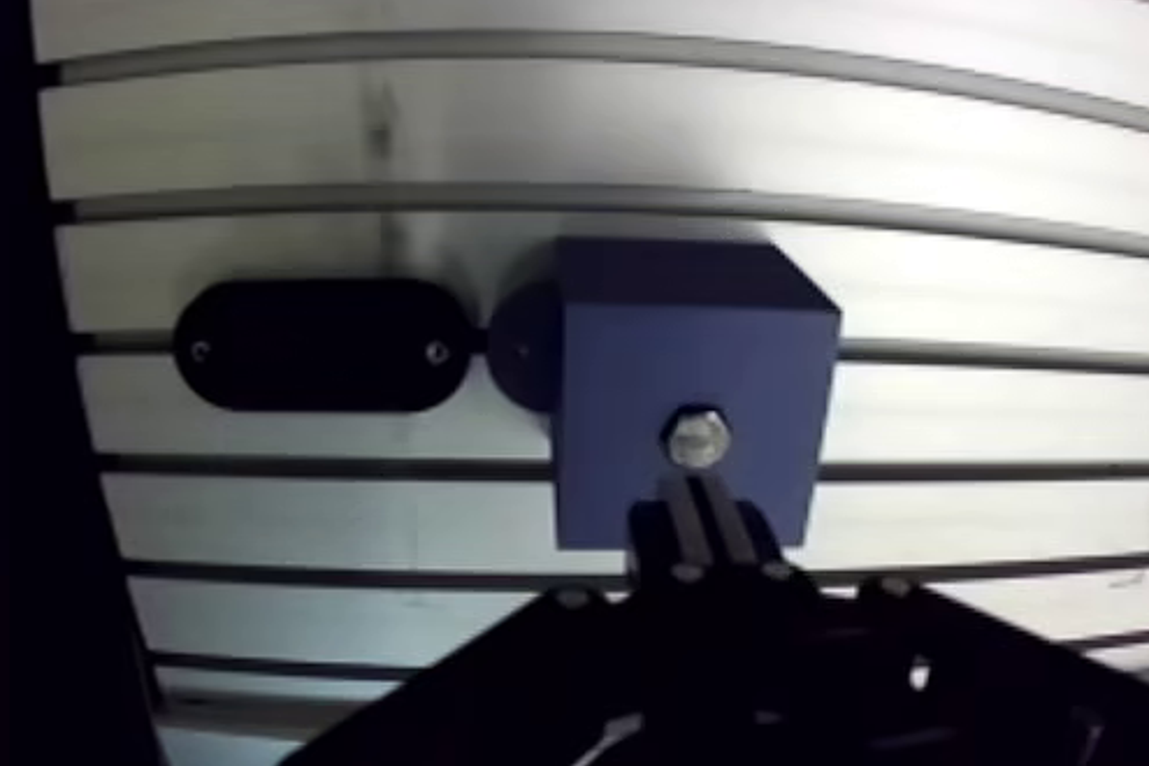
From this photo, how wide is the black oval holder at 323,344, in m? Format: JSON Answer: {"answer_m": 0.045}
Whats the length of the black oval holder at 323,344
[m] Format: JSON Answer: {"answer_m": 0.108}
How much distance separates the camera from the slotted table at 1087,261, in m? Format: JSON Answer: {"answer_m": 0.288}
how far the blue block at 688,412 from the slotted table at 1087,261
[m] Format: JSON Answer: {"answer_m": 0.188}
